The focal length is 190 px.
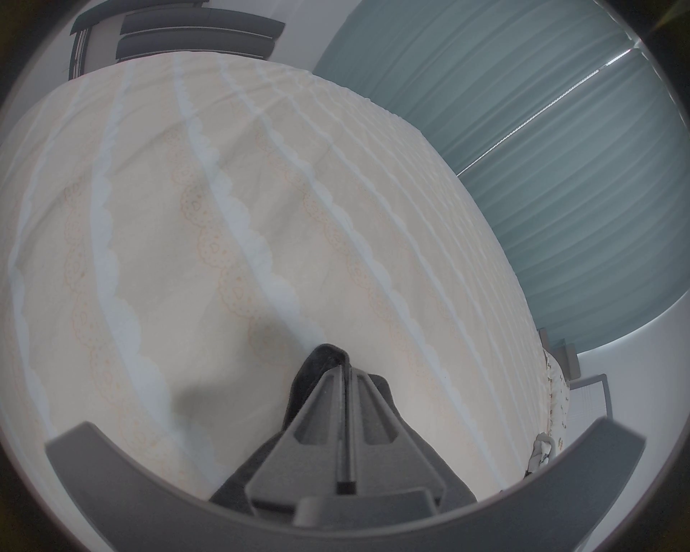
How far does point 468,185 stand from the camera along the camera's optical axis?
1009 mm

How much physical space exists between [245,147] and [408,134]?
660 mm

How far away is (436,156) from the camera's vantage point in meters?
0.667

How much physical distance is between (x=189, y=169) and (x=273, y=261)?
8.8 cm

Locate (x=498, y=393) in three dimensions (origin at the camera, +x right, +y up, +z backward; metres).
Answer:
(0.235, -0.180, -0.203)

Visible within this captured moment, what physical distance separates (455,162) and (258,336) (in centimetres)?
141.8

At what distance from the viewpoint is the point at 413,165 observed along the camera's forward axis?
355mm

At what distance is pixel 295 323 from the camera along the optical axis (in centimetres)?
9.7

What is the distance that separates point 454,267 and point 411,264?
113mm

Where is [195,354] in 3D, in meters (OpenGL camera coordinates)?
(-0.066, -0.035, -0.065)

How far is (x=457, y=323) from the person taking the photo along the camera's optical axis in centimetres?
19.4

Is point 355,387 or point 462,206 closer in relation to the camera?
point 355,387

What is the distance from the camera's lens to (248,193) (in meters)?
0.109

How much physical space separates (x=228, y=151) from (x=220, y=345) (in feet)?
0.449

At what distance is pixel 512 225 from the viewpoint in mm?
920

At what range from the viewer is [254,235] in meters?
0.102

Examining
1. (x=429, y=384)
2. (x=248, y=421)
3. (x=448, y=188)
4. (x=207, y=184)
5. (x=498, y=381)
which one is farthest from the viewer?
(x=448, y=188)

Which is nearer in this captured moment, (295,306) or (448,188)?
(295,306)

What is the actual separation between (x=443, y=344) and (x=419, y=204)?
0.203 m

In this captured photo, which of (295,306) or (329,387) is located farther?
(295,306)

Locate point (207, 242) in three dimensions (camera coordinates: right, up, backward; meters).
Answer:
(-0.073, 0.018, -0.085)

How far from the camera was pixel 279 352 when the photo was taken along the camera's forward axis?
3.39 inches

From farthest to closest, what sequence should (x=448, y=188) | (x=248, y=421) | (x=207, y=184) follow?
(x=448, y=188) > (x=207, y=184) > (x=248, y=421)
